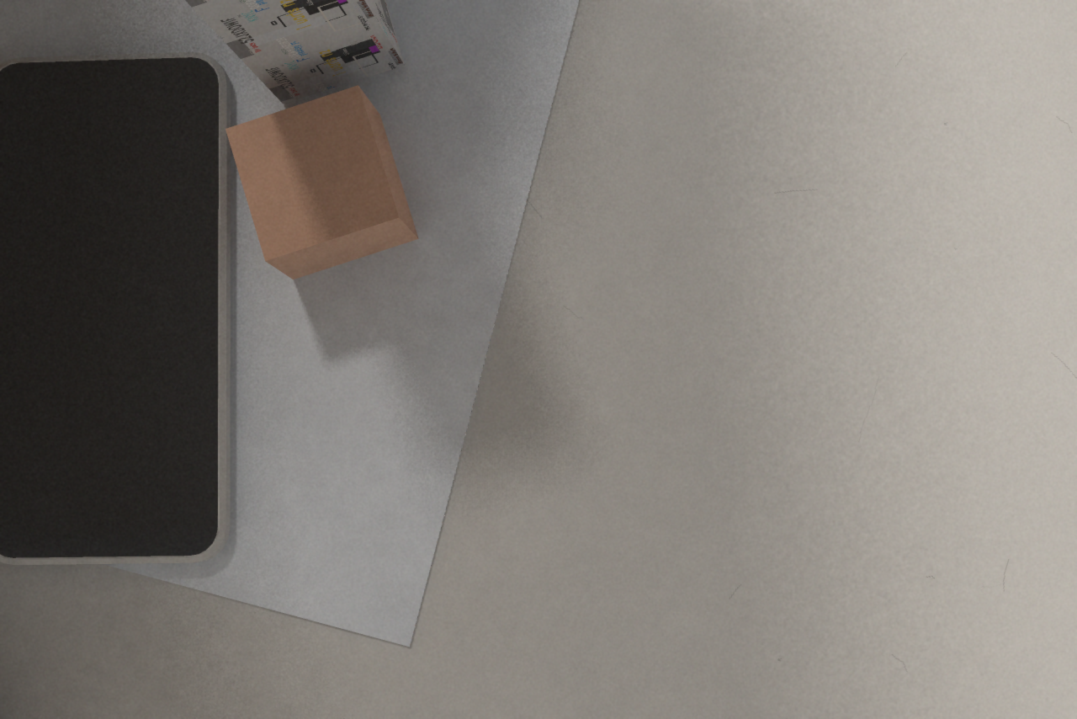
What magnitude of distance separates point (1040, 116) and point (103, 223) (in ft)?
0.88

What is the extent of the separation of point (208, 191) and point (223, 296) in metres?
0.03

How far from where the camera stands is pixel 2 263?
1.965 ft

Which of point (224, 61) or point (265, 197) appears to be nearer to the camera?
point (265, 197)

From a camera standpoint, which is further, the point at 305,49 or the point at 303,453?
the point at 303,453

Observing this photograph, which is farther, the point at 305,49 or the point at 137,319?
the point at 137,319

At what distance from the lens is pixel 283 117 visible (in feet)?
1.85

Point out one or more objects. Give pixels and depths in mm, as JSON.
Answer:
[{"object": "block", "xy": [321, 183], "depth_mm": 563}]

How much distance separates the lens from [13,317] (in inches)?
23.51

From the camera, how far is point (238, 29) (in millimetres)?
525

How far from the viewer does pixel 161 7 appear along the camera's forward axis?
611mm

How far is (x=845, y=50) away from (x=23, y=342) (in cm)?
25.0

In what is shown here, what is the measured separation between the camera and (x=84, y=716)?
0.59 metres

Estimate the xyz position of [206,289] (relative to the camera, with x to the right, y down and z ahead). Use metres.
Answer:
(-0.095, -0.020, 0.593)

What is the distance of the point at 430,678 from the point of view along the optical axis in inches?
23.12

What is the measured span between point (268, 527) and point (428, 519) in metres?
0.05

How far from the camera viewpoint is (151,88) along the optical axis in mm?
600

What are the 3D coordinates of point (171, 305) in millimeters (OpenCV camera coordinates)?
(-105, -16, 594)
